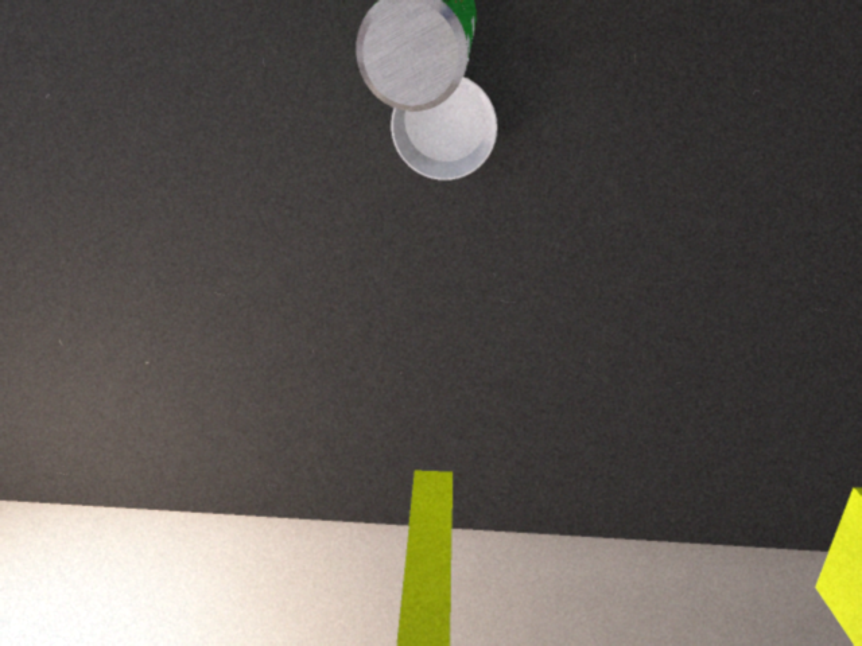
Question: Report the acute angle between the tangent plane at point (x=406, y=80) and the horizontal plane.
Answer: 0 degrees

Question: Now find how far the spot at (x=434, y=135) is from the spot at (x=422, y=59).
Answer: 150 mm

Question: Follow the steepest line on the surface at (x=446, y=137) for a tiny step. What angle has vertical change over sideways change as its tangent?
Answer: 0 degrees

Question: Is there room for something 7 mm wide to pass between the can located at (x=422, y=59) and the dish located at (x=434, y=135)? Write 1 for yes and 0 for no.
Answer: 0

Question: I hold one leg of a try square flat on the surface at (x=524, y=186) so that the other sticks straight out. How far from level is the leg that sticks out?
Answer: 90 degrees

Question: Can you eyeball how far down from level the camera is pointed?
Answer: 55 degrees

